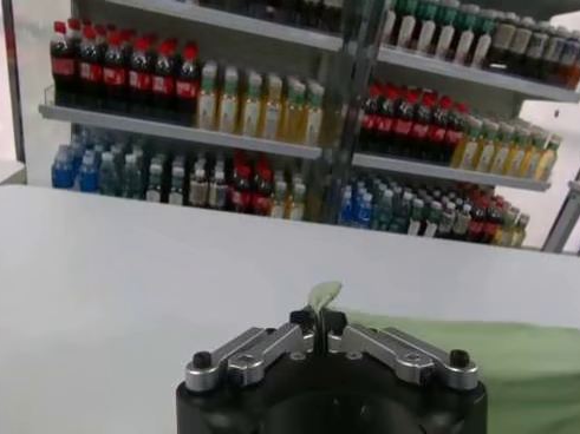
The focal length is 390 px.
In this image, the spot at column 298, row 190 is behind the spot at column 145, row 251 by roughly 98 centimetres.
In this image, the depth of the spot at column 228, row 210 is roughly 141 centimetres.
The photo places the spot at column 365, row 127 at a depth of 137 centimetres.
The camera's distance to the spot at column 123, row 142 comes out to 144 centimetres.
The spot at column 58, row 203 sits 48 centimetres from the camera.
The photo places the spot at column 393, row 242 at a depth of 58 centimetres.
